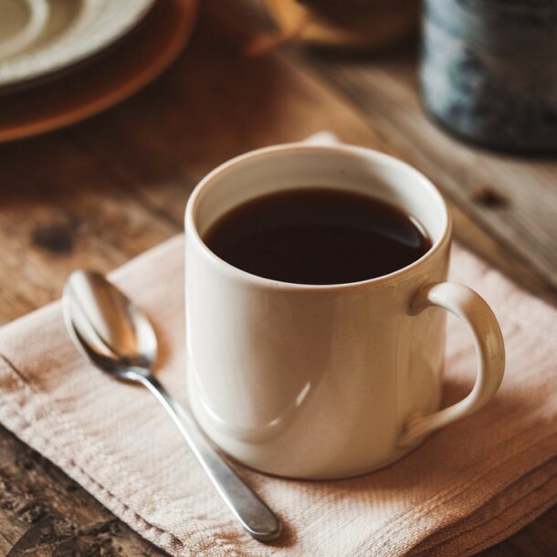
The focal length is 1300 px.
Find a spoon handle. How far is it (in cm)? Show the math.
Location: (219, 471)
Opposite edges: (144, 374), (274, 539)
Span in pixels = sqrt((274 - 144)^2 + (539 - 374)^2) = 210 px
Physical span ≈ 6.8 cm
Depth = focal length * physical span / span in pixels = 1300 * 6.8 / 210 = 42.1 cm
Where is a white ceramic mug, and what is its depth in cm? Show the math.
Location: (325, 335)
Opposite edges: (284, 146), (358, 472)
Span in pixels = sqrt((358 - 284)^2 + (472 - 146)^2) = 334 px
Physical span ≈ 10.6 cm
Depth = focal length * physical span / span in pixels = 1300 * 10.6 / 334 = 41.3 cm
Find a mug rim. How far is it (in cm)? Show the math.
Location: (314, 287)
Opposite edges: (184, 215), (451, 221)
Span in pixels = sqrt((451 - 184)^2 + (221 - 215)^2) = 267 px
Physical span ≈ 8.4 cm
Depth = focal length * physical span / span in pixels = 1300 * 8.4 / 267 = 40.9 cm
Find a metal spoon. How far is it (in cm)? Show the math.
Location: (133, 362)
Opposite edges: (69, 278), (272, 539)
Span in pixels = sqrt((272 - 69)^2 + (539 - 278)^2) = 331 px
Physical span ≈ 12.0 cm
Depth = focal length * physical span / span in pixels = 1300 * 12.0 / 331 = 47.1 cm
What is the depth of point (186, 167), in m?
0.599
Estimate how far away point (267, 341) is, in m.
0.398
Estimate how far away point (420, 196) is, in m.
0.434
